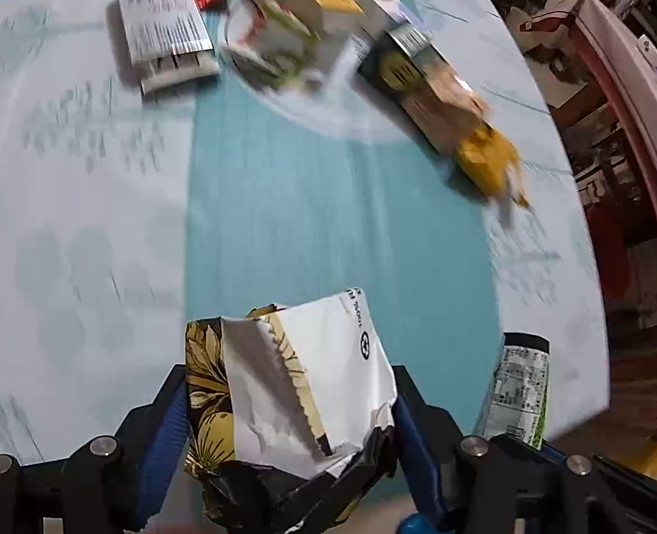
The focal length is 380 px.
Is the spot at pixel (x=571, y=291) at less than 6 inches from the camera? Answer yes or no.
no
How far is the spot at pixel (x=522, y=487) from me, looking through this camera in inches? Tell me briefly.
It's 2.5 inches away.
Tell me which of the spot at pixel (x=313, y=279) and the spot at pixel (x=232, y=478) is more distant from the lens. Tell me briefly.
The spot at pixel (x=313, y=279) is deeper.
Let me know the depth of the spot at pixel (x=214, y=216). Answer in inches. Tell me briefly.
Approximately 8.7 inches.
